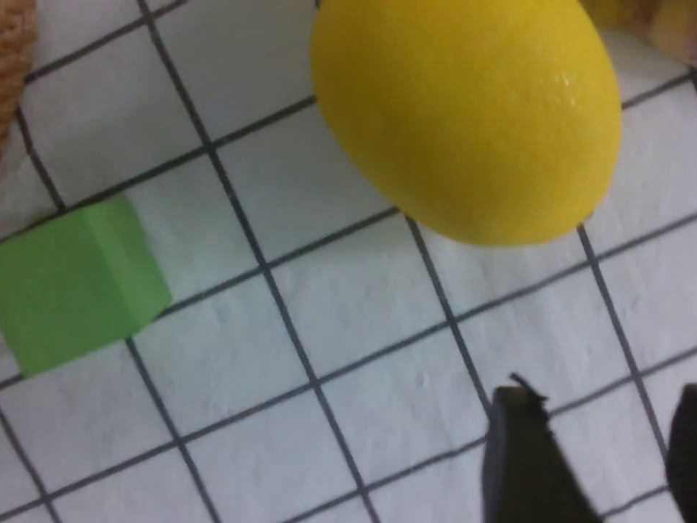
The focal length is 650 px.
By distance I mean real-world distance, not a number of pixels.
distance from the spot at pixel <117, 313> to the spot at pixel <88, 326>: 0.9cm
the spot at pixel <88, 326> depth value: 17.7cm
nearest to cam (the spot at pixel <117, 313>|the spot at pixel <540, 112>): The spot at pixel <540, 112>
